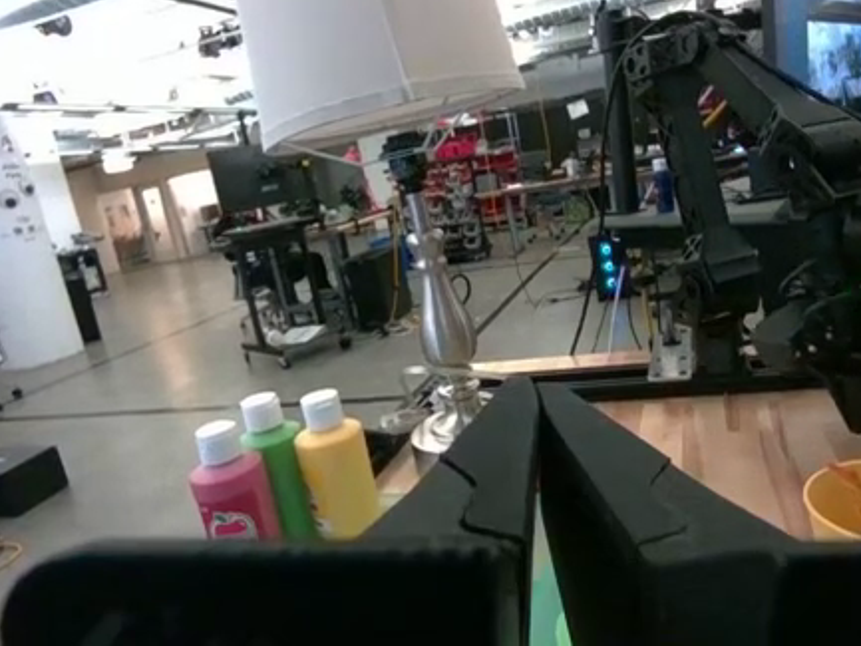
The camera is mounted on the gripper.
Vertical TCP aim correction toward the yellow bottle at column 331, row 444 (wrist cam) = down
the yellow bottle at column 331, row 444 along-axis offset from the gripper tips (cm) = 29
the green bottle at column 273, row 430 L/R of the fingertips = left
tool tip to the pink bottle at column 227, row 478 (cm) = 37
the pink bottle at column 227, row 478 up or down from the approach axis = down
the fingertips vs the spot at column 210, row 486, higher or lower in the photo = higher
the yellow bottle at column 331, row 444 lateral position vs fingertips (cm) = left 11
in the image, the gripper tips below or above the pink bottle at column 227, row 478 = above
